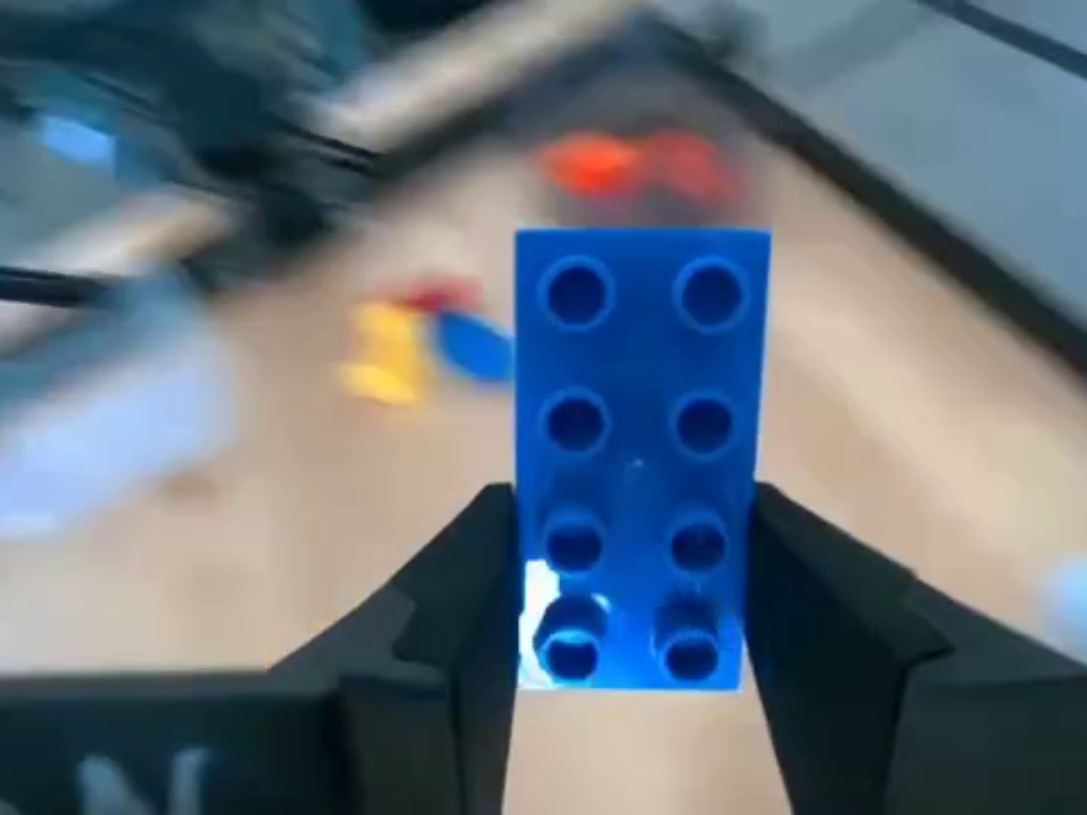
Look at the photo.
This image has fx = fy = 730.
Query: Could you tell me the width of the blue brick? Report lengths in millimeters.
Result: 31
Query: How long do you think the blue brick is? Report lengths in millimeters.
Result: 62
